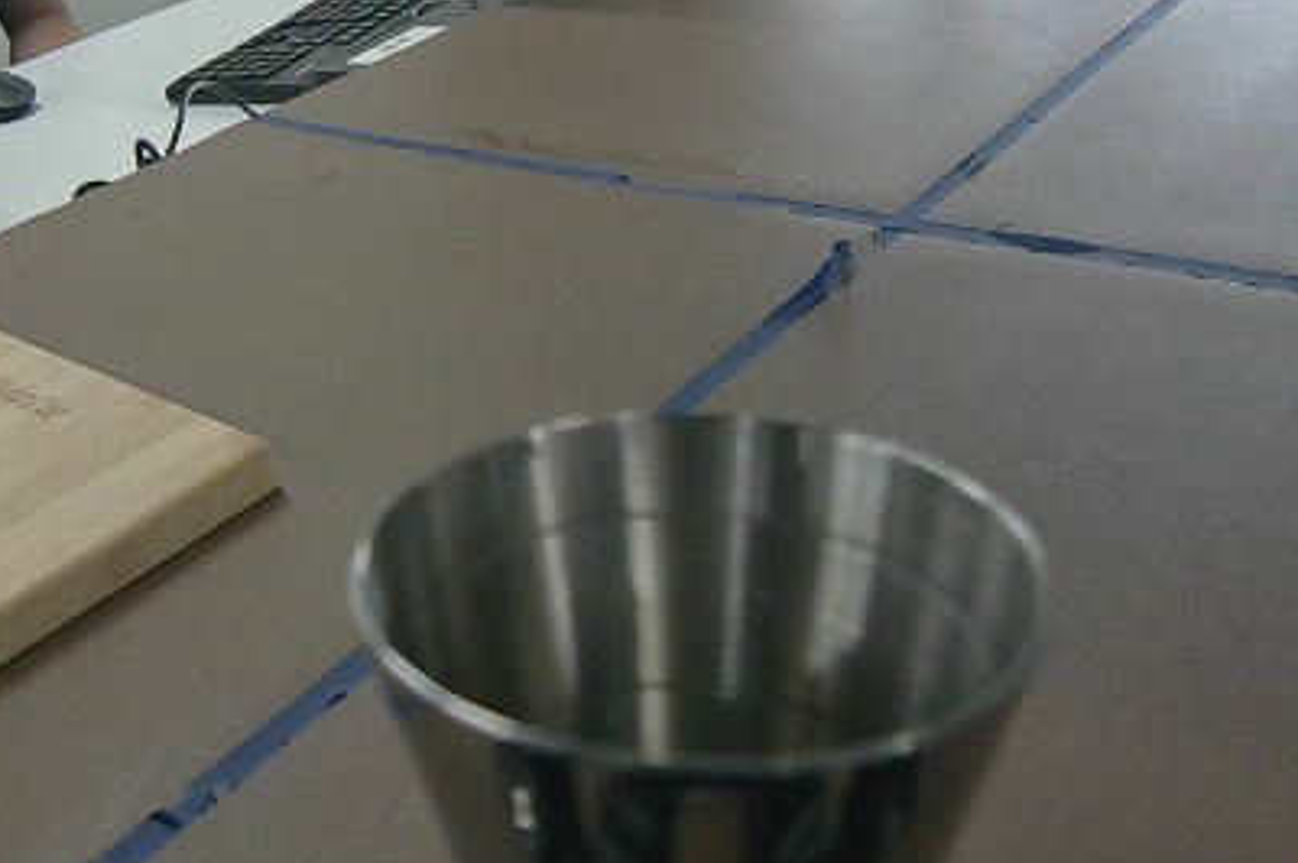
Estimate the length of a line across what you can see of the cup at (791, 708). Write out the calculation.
Physical size ≈ 3.9 cm
Edge pixels: (394, 708), (1007, 708)
Size in pixels = 1007 - 394 = 613 px
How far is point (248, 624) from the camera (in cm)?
41.2
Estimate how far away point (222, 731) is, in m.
0.37
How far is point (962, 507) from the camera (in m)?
0.11
